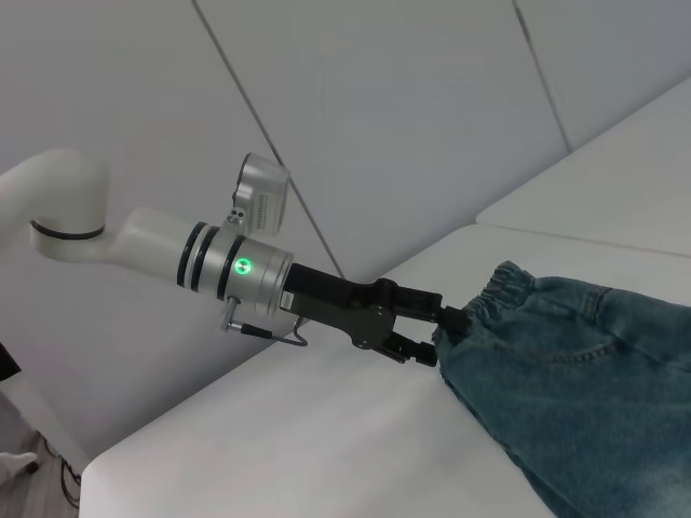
[request] whats closer to the camera point x=446, y=406 or point x=270, y=117
[reply] It looks like point x=446, y=406 is nearer.
[request] Point x=205, y=173 — depth? No need to be exact.
[reply] It's 0.78 m away.
[request] Please tell me the depth of point x=200, y=364 as seen from the camera. No need to be exact.
[reply] Somewhere near 0.85 m.
[request] I'd like to know the distance between point x=205, y=173 and point x=446, y=406. No need to be exact.
[reply] My estimate is 0.42 m.
